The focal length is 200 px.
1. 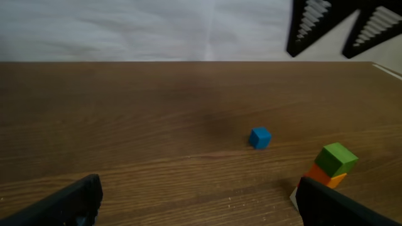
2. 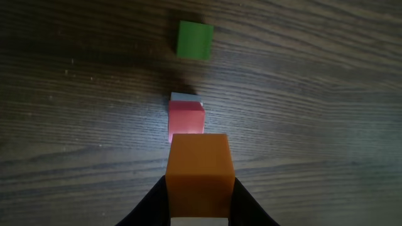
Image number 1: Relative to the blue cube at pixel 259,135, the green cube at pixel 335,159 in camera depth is closer.
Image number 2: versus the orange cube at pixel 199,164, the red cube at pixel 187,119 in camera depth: farther
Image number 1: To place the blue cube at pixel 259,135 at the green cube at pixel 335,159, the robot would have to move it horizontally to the right in the image.
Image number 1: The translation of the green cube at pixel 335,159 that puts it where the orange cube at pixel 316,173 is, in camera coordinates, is 6 millimetres to the left, 24 millimetres down and 28 millimetres forward.
